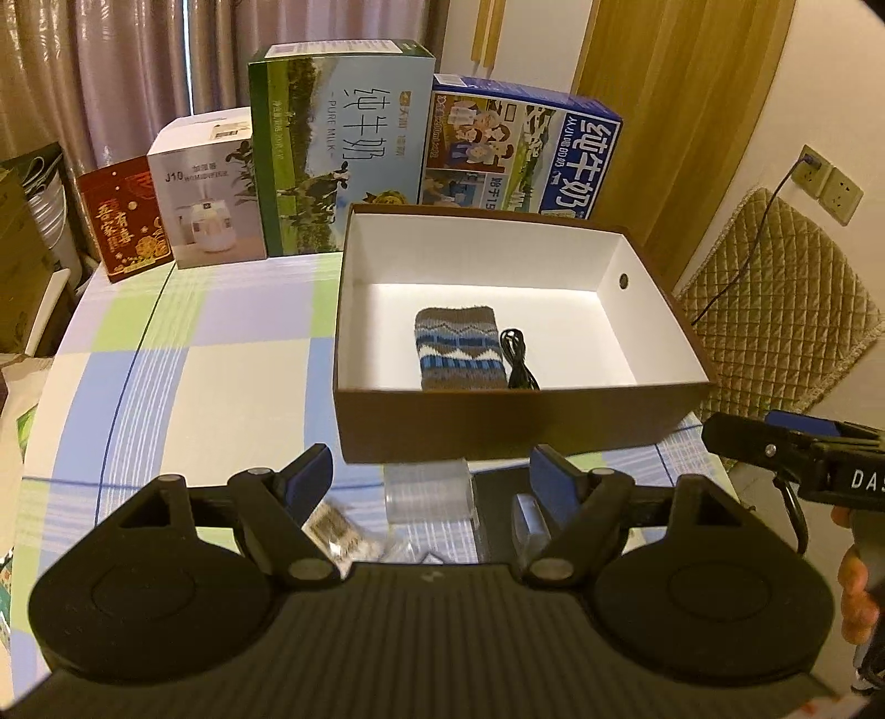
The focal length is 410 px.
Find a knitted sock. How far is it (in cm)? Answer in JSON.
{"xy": [459, 345], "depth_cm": 43.1}
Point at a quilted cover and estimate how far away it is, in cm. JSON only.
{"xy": [781, 333], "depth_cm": 60.0}
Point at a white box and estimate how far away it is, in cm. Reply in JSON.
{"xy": [201, 163], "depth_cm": 38.7}
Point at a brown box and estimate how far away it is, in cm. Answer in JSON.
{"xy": [619, 365], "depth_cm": 47.2}
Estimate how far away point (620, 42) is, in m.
0.46
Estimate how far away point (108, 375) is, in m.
0.37
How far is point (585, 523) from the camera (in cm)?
7.3
